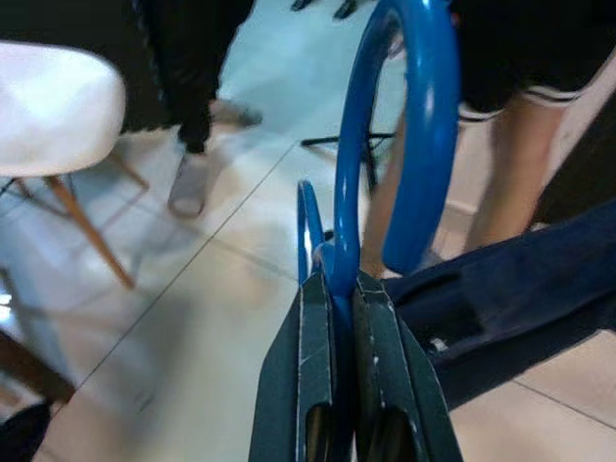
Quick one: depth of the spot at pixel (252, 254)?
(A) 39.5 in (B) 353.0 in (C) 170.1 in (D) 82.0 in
(A)
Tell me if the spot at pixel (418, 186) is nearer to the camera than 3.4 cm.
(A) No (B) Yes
(A)
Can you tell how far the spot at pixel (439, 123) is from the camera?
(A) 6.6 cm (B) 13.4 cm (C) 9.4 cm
(A)
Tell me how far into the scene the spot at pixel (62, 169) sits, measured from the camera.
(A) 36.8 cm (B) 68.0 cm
(B)
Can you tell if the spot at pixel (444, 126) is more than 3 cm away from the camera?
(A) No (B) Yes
(B)
